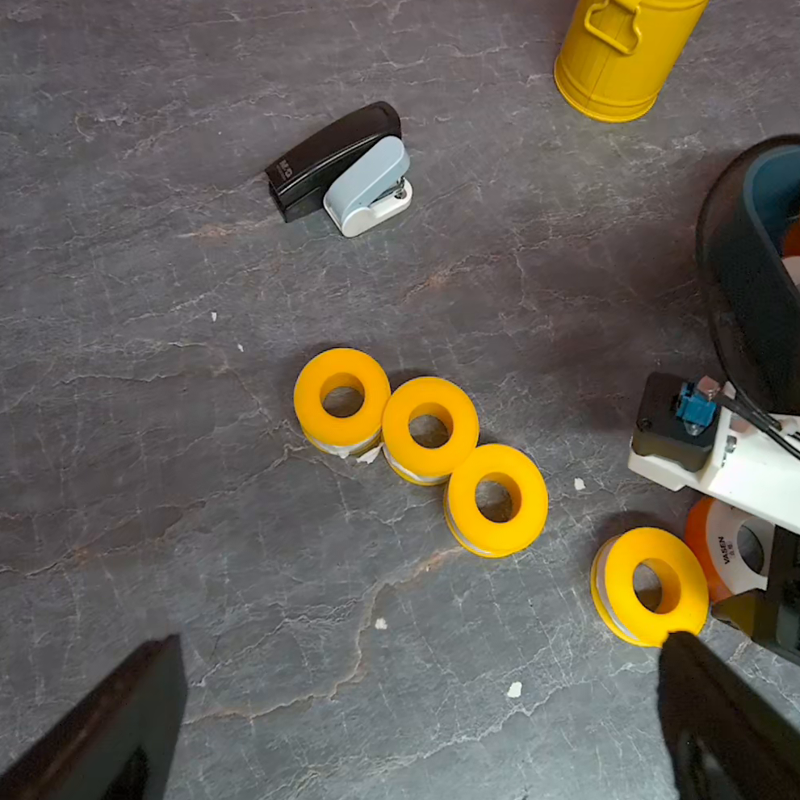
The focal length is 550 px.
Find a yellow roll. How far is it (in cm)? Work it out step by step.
Location: (496, 464)
Edges: (446, 500), (548, 500)
Span in pixels = 548 - 446 = 102 px
Physical span: about 5.9 cm
Depth = focal length * physical span / span in pixels = 550 * 5.9 / 102 = 31.8 cm
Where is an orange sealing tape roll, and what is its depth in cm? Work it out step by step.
Location: (339, 370)
Edges: (325, 451), (355, 350)
Span in pixels = sqrt((355 - 325)^2 + (451 - 350)^2) = 105 px
Physical span: about 6.0 cm
Depth = focal length * physical span / span in pixels = 550 * 6.0 / 105 = 31.4 cm
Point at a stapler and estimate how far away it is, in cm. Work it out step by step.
Location: (307, 171)
Edges: (280, 212), (403, 147)
Span in pixels = sqrt((403 - 280)^2 + (212 - 147)^2) = 139 px
Physical span: about 9.7 cm
Depth = focal length * physical span / span in pixels = 550 * 9.7 / 139 = 38.4 cm
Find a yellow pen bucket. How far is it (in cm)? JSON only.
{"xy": [635, 17], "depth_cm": 37.5}
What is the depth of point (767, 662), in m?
0.311
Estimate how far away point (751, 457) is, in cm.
23.1
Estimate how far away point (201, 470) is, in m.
0.327
